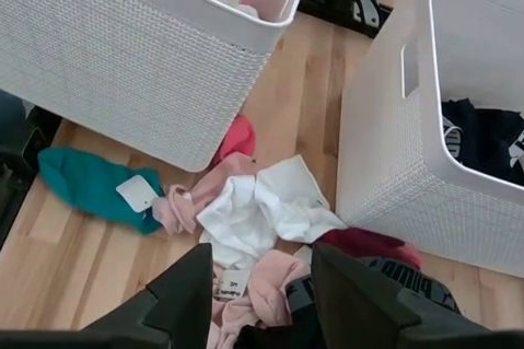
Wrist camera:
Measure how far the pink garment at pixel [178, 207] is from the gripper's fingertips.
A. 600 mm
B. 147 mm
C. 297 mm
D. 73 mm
C.

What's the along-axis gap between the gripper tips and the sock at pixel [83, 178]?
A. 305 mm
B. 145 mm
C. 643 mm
A.

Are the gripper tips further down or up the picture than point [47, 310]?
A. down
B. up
B.

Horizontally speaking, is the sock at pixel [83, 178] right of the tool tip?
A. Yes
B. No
B.

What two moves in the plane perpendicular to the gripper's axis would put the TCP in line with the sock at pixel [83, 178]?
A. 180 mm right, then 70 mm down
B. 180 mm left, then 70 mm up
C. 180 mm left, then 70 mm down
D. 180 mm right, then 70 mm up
C.

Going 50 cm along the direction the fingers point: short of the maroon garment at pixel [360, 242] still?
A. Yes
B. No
B.

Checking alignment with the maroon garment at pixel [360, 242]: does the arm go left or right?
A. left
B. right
B.

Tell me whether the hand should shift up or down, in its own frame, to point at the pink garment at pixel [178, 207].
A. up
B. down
B.

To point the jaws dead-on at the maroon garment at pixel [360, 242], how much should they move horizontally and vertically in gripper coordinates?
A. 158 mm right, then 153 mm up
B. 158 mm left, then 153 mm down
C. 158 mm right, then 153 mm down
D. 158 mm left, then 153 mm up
C.

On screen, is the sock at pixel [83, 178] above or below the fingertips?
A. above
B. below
A.

